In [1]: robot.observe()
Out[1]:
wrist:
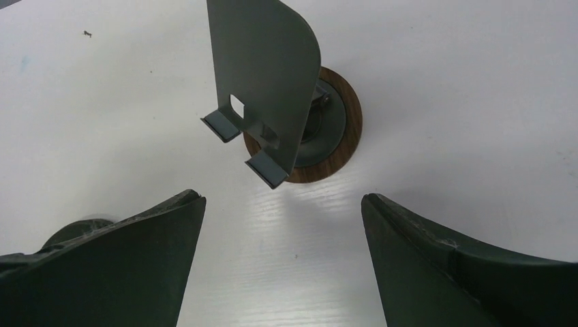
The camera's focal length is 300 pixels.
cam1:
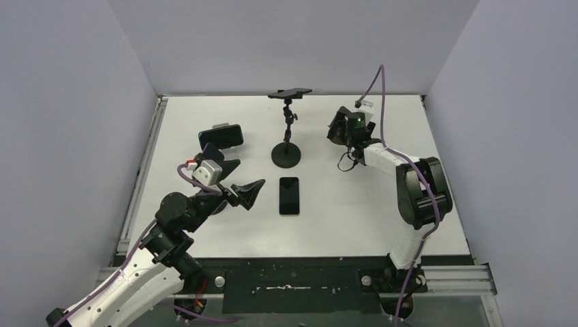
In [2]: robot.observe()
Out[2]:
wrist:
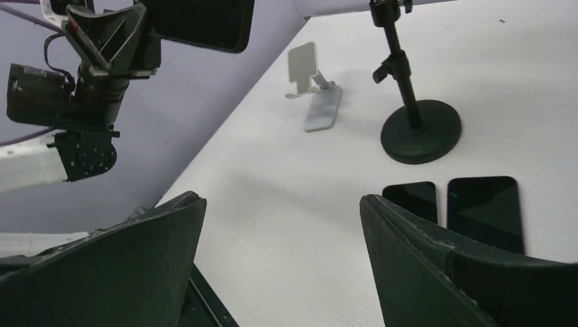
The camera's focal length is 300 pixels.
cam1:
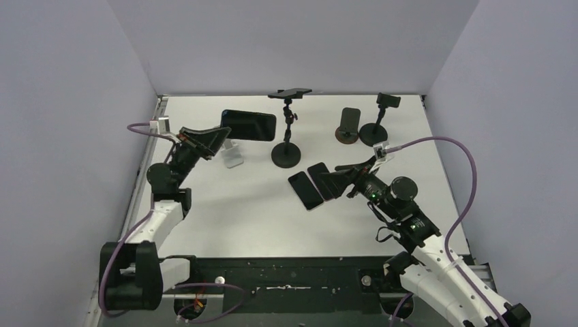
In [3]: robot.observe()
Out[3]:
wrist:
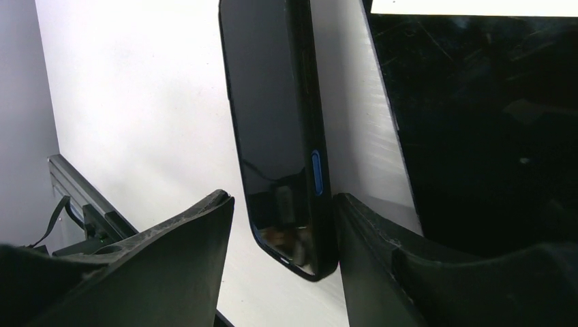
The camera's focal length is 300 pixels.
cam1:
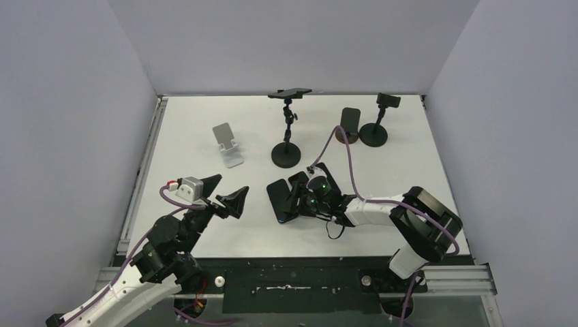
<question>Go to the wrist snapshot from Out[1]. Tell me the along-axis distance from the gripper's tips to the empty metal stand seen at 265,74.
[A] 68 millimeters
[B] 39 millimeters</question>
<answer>B</answer>
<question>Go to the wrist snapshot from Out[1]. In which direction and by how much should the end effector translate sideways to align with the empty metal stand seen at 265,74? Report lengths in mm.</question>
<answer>left: 7 millimeters</answer>
